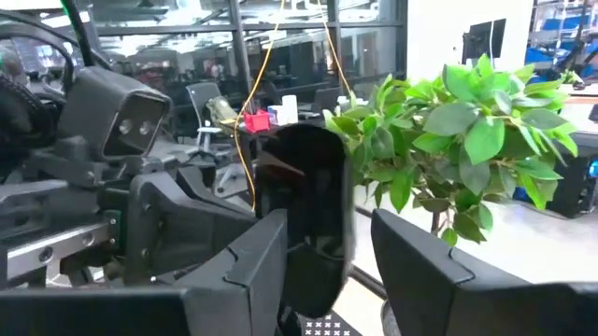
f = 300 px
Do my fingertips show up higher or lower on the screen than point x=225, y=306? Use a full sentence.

In the 2D image, the fingertips appear higher than point x=225, y=306.

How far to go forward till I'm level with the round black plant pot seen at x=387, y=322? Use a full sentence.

For the fingertips to be even with the round black plant pot seen at x=387, y=322, the arm must advance 0.22 m.

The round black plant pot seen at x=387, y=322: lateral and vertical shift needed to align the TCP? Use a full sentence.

Lining up the fingers on the round black plant pot seen at x=387, y=322 means moving them 0.10 m right and 0.29 m down.

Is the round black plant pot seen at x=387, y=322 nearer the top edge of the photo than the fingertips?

No.

